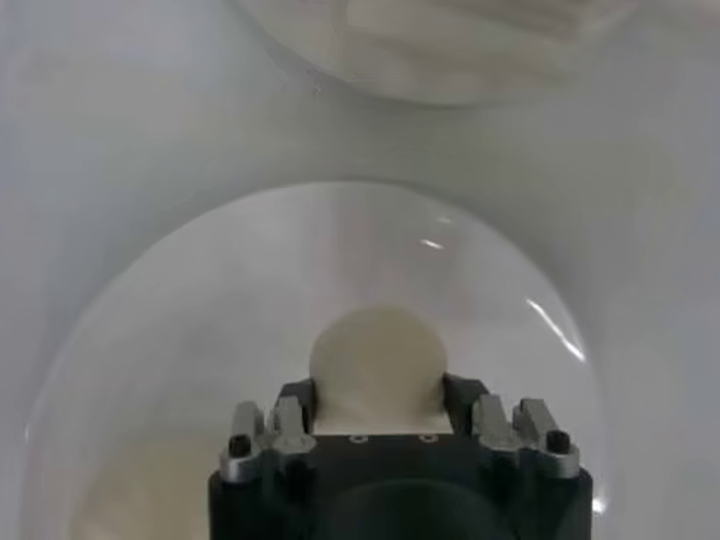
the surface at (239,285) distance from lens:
9.7 inches
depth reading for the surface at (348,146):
10.9 inches
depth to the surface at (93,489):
9.2 inches
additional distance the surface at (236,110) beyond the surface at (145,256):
1.4 inches
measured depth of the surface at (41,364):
9.4 inches
